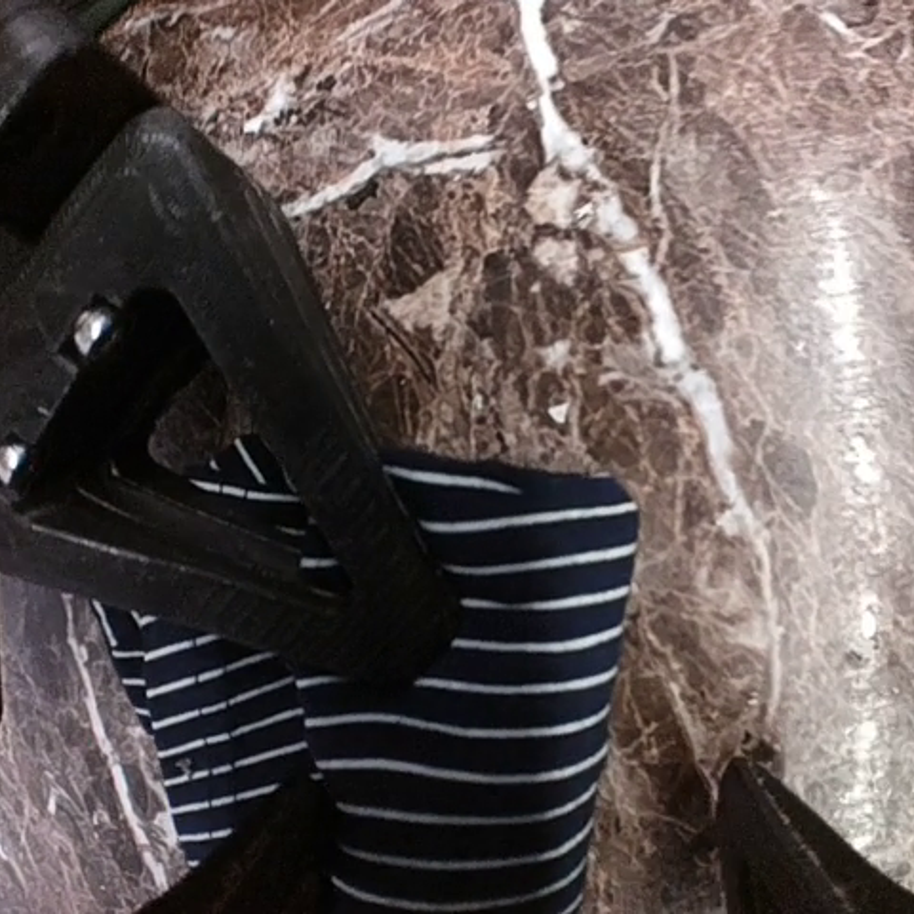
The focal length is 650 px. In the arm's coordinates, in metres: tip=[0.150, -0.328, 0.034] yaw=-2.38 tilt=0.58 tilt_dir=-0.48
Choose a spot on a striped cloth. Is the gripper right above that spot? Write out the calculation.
Striped cloth: pixel (459, 775)
Where the gripper would land: (529, 805)
Gap right in the picture ~ -0.008 m
Gap up in the picture ~ 0.008 m
Picture right, in the arm's axes = (cos(yaw), sin(yaw)) = (cos(-2.38), sin(-2.38)) = (-0.724, -0.690)
Picture up, in the arm's axes = (-sin(yaw), cos(yaw)) = (0.690, -0.724)
Move = gap right * picture right + gap up * picture up = -0.008 * (-0.724, -0.690) + 0.008 * (0.690, -0.724) = (0.011, 0.000) m
Target = tip + move = (0.150, -0.328) + (0.011, 0.000) = (0.161, -0.328) m
Distance to move = sqrt(0.011**2 + 0.000**2) = 0.011 m
Lined up (within 0.02 m)? 0.011 < 0.02, so yes
